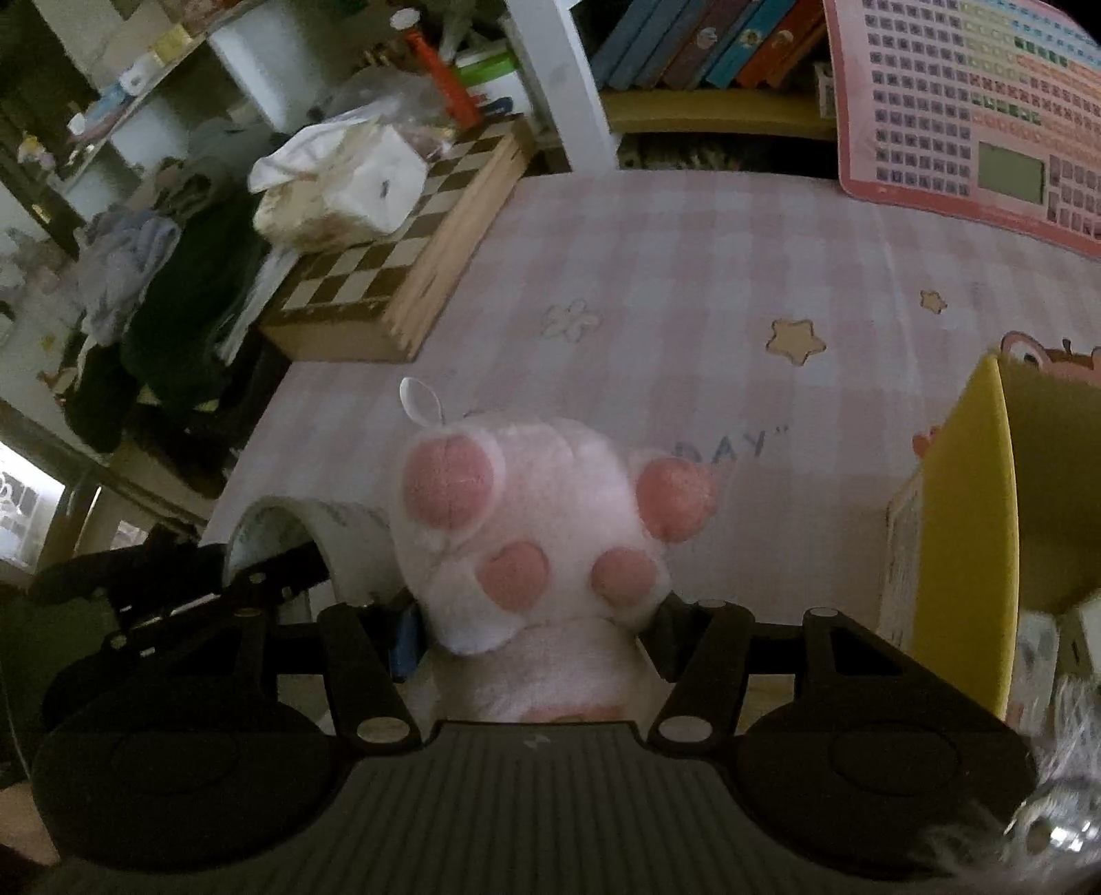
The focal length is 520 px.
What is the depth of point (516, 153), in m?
0.425
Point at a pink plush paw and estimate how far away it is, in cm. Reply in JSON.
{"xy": [678, 498], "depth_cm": 10.4}
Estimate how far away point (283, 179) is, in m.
0.340
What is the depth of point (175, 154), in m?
0.669
